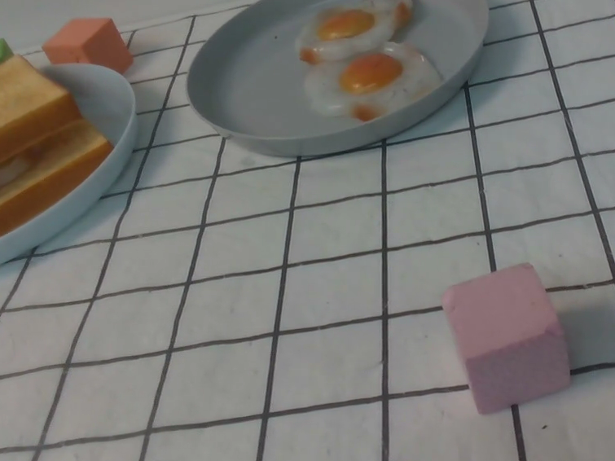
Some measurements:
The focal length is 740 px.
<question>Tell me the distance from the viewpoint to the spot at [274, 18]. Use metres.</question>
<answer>0.514 metres</answer>
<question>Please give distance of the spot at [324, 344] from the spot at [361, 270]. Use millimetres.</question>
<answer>43 millimetres</answer>
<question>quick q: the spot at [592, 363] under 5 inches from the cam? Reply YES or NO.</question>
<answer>NO</answer>
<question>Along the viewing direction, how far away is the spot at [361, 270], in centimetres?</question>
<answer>33.6 centimetres</answer>
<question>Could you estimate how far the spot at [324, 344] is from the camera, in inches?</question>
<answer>12.3 inches</answer>
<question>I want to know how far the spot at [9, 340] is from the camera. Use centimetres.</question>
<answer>37.4 centimetres</answer>
